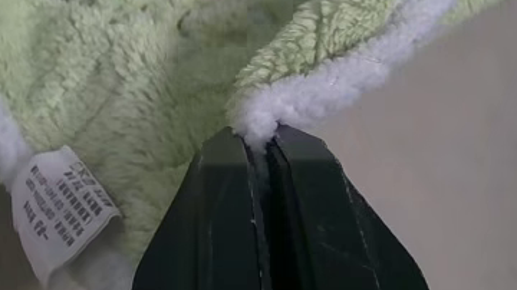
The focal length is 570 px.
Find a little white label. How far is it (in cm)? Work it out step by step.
Location: (62, 206)
Edge pixels: (20, 236), (91, 175)
Size in pixels = √((91 − 20)² + (236 − 175)²) = 94 px
Actual size ≈ 1.9 cm
Distance from the camera = focal length × actual size ÷ size in pixels = 570 × 1.9 ÷ 94 = 11.5 cm
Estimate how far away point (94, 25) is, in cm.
13.3
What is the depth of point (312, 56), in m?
0.096
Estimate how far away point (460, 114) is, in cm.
19.3
